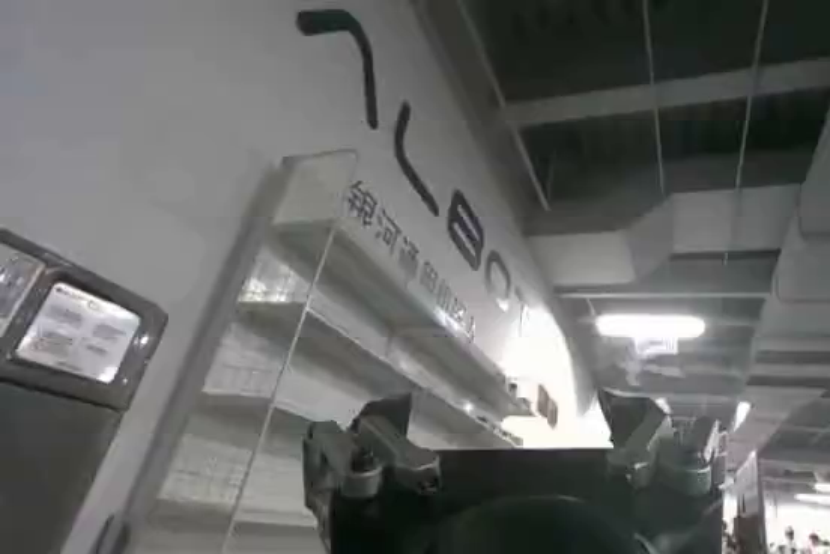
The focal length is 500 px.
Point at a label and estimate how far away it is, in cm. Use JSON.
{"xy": [81, 331], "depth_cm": 53.0}
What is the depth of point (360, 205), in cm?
267.2
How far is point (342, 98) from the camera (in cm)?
254.4
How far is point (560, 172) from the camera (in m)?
6.145
